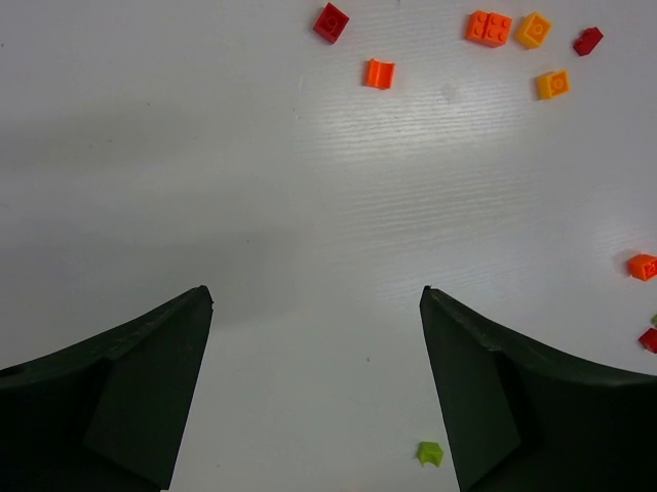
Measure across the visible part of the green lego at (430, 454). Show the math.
Physical size ≈ 2.3 cm
Endpoints: (416, 453), (443, 455)
Size in pixels = √((443 - 416)² + (455 - 453)²) = 27 px
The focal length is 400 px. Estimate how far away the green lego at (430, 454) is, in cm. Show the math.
Depth = focal length · physical size / size in pixels = 400 · 2.3 / 27 = 34.1 cm
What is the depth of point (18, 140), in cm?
23.7
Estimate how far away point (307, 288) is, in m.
0.294
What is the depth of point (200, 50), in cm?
24.2
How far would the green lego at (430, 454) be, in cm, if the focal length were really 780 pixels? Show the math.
Depth = focal length · physical size / size in pixels = 780 · 2.3 / 27 = 66.4 cm
